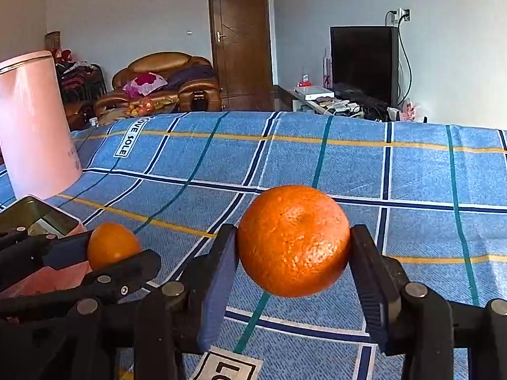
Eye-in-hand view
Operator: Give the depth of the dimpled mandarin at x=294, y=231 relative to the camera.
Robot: About 10.3 cm
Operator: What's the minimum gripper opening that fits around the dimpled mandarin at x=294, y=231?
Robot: About 4.2 cm
